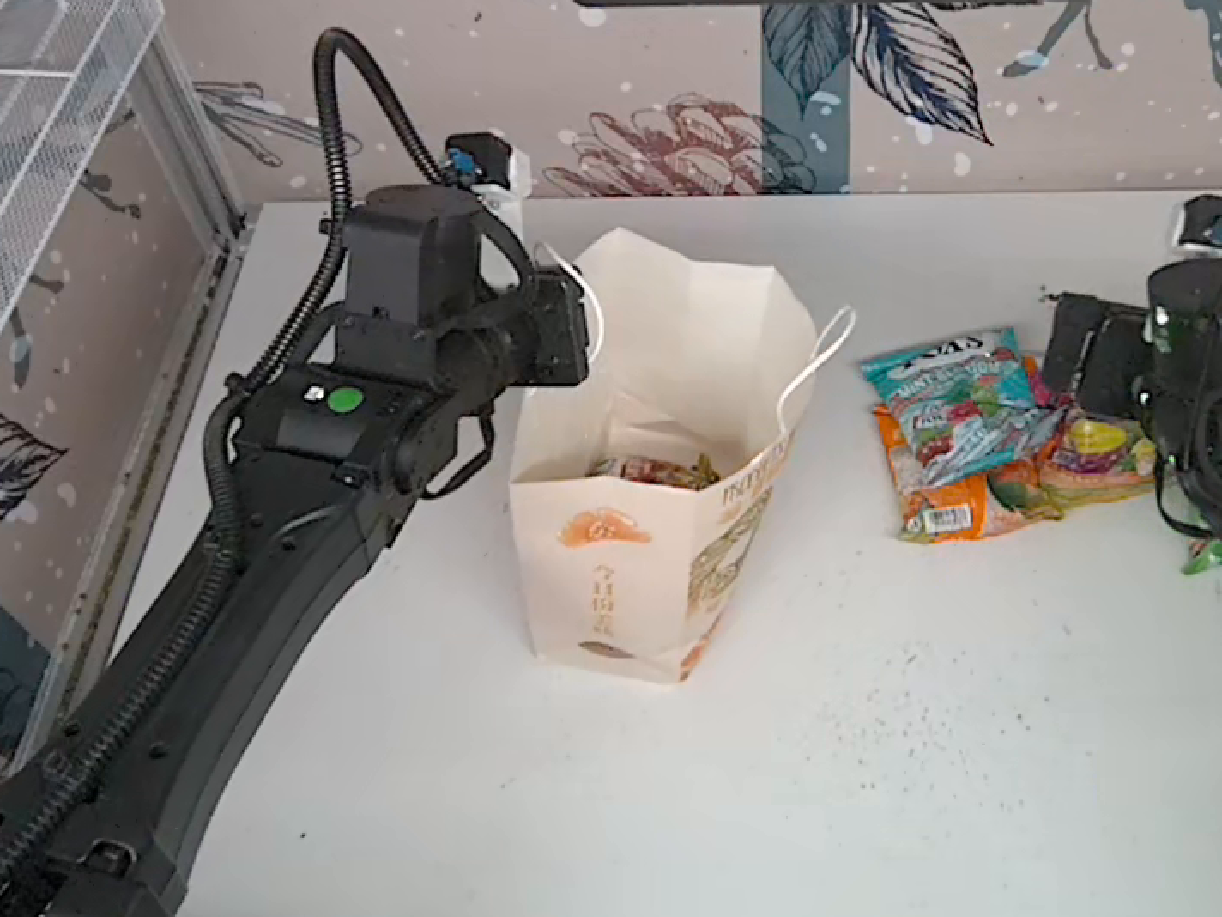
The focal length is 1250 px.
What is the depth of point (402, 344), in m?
0.596
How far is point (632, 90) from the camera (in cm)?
117.5
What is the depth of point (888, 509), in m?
1.007
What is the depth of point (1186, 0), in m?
1.106
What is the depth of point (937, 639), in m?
0.943
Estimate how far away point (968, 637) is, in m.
0.943
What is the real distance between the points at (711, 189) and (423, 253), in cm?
68.8
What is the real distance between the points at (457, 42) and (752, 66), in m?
0.267
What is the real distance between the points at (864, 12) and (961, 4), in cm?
8.7
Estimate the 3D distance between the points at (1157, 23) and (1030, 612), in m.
0.537
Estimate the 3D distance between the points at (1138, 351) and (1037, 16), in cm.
45.8
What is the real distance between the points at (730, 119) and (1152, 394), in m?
0.586
